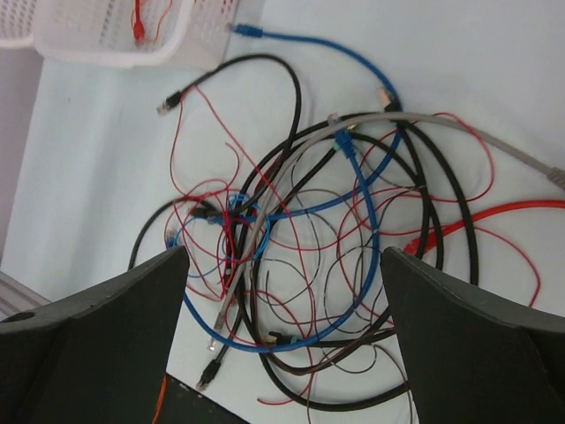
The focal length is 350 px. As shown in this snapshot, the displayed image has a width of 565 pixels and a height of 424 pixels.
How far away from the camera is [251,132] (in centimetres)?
39.7

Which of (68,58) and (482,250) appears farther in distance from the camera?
(68,58)

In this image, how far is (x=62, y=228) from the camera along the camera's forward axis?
0.553 m

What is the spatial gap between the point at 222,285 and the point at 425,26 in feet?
1.060

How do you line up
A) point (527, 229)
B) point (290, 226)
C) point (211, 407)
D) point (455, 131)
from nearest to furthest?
point (527, 229)
point (455, 131)
point (290, 226)
point (211, 407)

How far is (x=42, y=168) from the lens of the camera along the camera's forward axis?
1.940ft

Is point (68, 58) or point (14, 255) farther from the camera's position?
point (14, 255)

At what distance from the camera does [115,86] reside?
20.37 inches

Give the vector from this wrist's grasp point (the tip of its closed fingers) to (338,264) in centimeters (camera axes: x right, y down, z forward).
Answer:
(5.2, 3.2, 18.7)

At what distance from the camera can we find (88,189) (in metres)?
0.528

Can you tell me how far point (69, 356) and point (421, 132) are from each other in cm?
29.0

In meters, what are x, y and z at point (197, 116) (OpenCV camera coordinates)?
(-0.113, -0.124, 0.437)

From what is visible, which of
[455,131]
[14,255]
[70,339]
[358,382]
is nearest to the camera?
[70,339]

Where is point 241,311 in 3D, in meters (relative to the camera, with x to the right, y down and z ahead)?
(-0.048, 0.103, 0.367)

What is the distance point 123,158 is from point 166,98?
0.117m

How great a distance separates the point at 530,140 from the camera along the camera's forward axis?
27.3cm

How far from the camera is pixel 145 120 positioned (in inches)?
18.93

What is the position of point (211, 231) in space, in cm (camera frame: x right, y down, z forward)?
(-8.9, 2.1, 41.3)

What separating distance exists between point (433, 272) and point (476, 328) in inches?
1.38

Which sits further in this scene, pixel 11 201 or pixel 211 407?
pixel 11 201

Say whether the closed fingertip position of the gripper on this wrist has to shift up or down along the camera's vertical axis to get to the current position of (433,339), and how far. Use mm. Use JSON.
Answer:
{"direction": "down", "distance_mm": 18}

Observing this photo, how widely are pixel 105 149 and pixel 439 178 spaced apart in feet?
1.524

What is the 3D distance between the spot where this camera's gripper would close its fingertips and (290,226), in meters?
0.215

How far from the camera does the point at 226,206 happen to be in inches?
15.44

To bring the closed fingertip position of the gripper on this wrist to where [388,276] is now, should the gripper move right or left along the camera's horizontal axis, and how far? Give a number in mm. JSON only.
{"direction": "right", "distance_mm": 42}

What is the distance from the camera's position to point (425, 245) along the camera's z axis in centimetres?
27.6

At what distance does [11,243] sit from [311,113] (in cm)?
60.4
